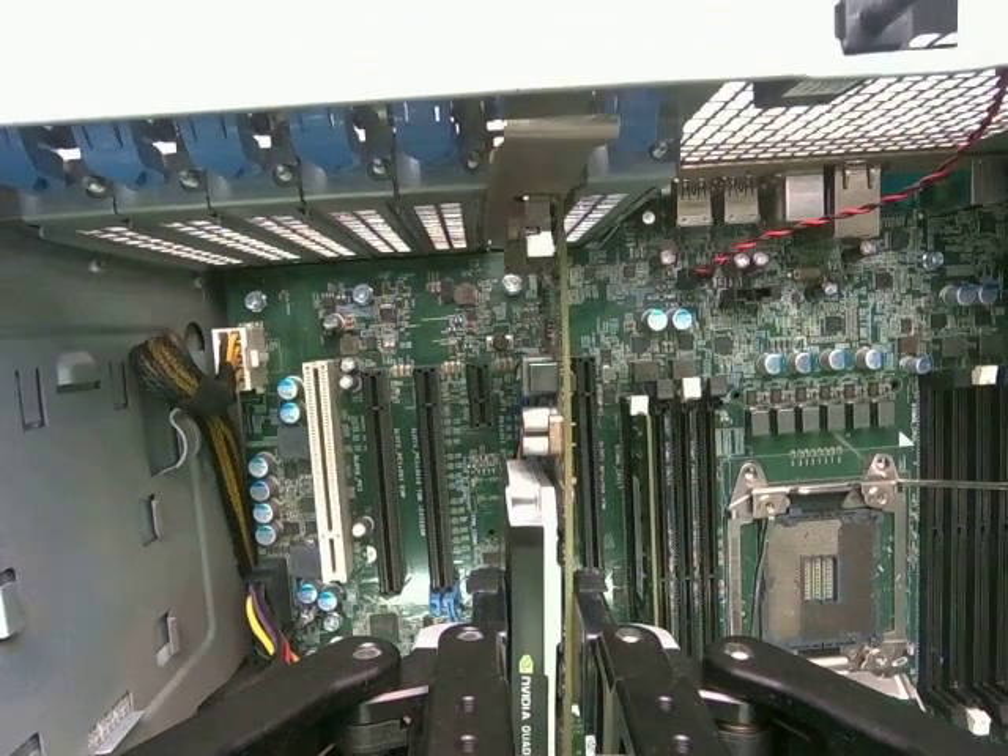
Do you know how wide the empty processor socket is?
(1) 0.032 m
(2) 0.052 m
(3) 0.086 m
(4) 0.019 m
(2) 0.052 m
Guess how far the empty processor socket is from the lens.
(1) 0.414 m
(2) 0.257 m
(2) 0.257 m
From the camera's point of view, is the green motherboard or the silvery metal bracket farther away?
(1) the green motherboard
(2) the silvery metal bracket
(1) the green motherboard
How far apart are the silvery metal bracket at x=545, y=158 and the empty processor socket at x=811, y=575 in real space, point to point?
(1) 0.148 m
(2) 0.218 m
(2) 0.218 m
